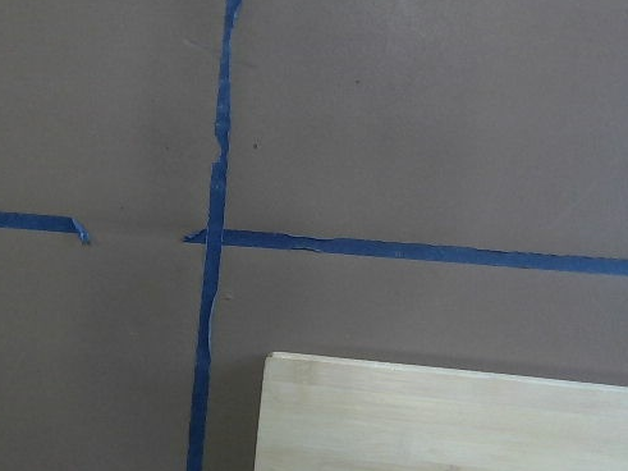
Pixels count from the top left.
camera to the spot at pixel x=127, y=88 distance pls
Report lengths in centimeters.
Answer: 37.5 cm
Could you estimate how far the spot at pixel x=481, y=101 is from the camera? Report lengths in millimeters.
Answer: 367 mm
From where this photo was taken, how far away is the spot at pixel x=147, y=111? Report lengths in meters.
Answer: 0.374 m
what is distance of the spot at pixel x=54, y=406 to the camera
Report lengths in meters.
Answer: 0.369 m
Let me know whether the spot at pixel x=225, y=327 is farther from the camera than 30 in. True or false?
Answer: false
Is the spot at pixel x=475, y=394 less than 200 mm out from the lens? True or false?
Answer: false
